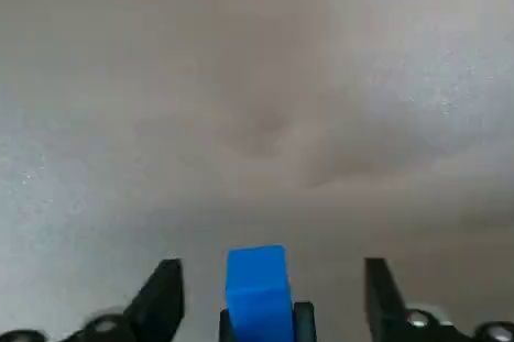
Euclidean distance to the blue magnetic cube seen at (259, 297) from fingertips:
3 cm
